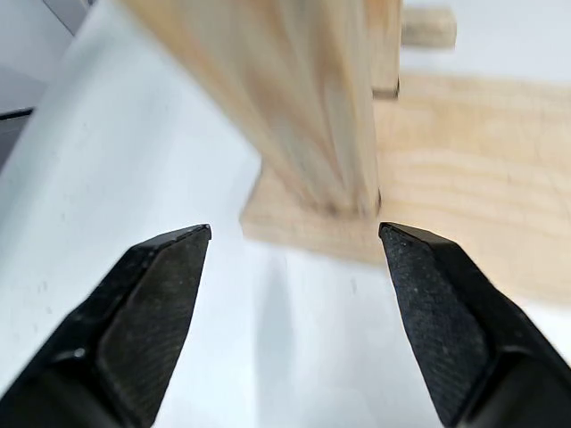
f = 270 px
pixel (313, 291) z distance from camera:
15.2 cm
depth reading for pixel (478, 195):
15.2 cm
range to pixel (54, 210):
20.6 cm
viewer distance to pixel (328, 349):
13.8 cm
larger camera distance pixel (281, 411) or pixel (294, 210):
Pixel (294, 210)
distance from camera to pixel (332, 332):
14.1 cm
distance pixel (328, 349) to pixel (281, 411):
3.5 cm
